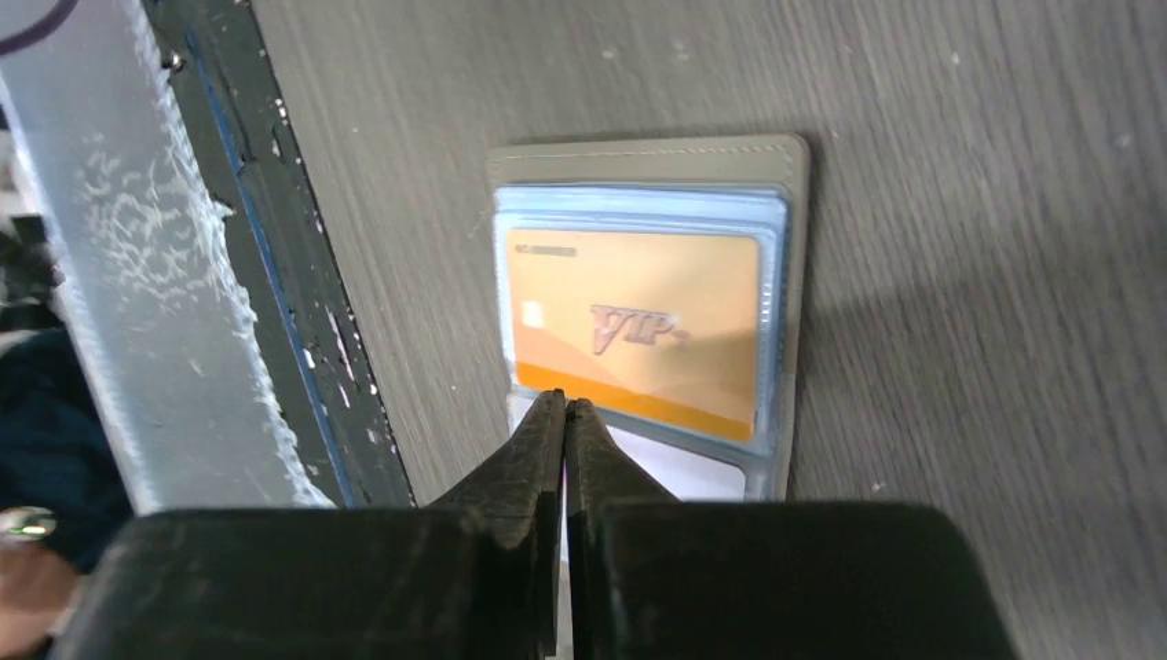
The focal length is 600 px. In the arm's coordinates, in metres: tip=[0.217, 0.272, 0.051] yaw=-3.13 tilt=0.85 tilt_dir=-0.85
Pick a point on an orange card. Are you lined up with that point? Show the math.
Orange card: at (635, 332)
Where the gripper would land if lowered straight down: (633, 374)
Gap right in the picture ≈ 0.001 m
Gap up in the picture ≈ 0.014 m
Picture right, in the arm's axes = (cos(yaw), sin(yaw)) = (cos(-3.13), sin(-3.13)) = (-1.000, -0.012)
Picture up, in the arm's axes = (-sin(yaw), cos(yaw)) = (0.012, -1.000)
Move = gap right × picture right + gap up × picture up = 0.001 × (-1.000, -0.012) + 0.014 × (0.012, -1.000) = (-0.001, -0.014) m
Target = tip + move = (0.217, 0.272) + (-0.001, -0.014) = (0.216, 0.258) m
Length of the move = √((-0.001)² + (-0.014)²) = 0.014 m
Lined up (within 0.02 m)? 0.014 < 0.02, so yes
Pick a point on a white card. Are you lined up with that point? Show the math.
White card: at (690, 476)
Where the gripper would land if lowered straight down: (633, 374)
Gap right in the picture ≈ 0.020 m
Gap up in the picture ≈ -0.027 m
Picture right, in the arm's axes = (cos(yaw), sin(yaw)) = (cos(-3.13), sin(-3.13)) = (-1.000, -0.012)
Picture up, in the arm's axes = (-sin(yaw), cos(yaw)) = (0.012, -1.000)
Move = gap right × picture right + gap up × picture up = 0.020 × (-1.000, -0.012) + (-0.027) × (0.012, -1.000) = (-0.020, 0.027) m
Target = tip + move = (0.217, 0.272) + (-0.020, 0.027) = (0.197, 0.299) m
Length of the move = √((-0.020)² + 0.027²) = 0.034 m
Lined up (within 0.02 m)? 0.034 ≥ 0.02, so no
